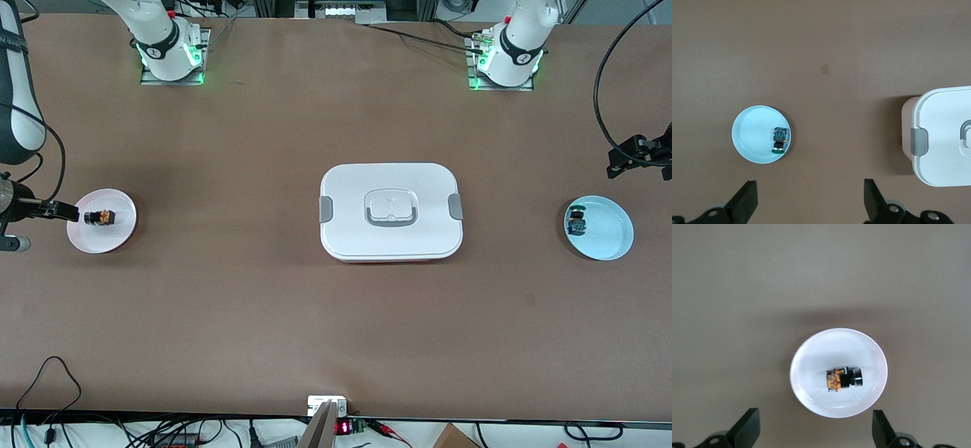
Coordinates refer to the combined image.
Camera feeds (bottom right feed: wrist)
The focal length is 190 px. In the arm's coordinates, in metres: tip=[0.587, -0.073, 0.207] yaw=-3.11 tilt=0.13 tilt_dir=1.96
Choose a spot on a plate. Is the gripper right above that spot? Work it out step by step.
Plate: pixel (819, 353)
Where the gripper would land: (818, 349)
Offset right in the picture ≈ 0.003 m
Offset up in the picture ≈ -0.007 m
Picture right, in the arm's axes = (cos(yaw), sin(yaw)) = (cos(-3.11), sin(-3.11)) = (-1.000, -0.032)
Picture up, in the arm's axes = (-sin(yaw), cos(yaw)) = (0.032, -1.000)
Move = offset right · picture right + offset up · picture up = 0.003 · (-1.000, -0.032) + (-0.007) · (0.032, -1.000) = (-0.003, 0.007) m
Target = tip + move = (0.587, -0.073) + (-0.003, 0.007) = (0.584, -0.066) m
Length of the move = √((-0.003)² + 0.007²) = 0.008 m
Lined up (within 0.02 m)? 0.008 < 0.02, so yes
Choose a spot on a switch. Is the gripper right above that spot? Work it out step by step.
Switch: pixel (843, 379)
Where the gripper would land: (818, 349)
Offset right in the picture ≈ 0.045 m
Offset up in the picture ≈ -0.049 m
Picture right, in the arm's axes = (cos(yaw), sin(yaw)) = (cos(-3.11), sin(-3.11)) = (-1.000, -0.032)
Picture up, in the arm's axes = (-sin(yaw), cos(yaw)) = (0.032, -1.000)
Move = offset right · picture right + offset up · picture up = 0.045 · (-1.000, -0.032) + (-0.049) · (0.032, -1.000) = (-0.047, 0.048) m
Target = tip + move = (0.587, -0.073) + (-0.047, 0.048) = (0.540, -0.025) m
Length of the move = √((-0.047)² + 0.048²) = 0.067 m
Lined up (within 0.02 m)? 0.067 ≥ 0.02, so no
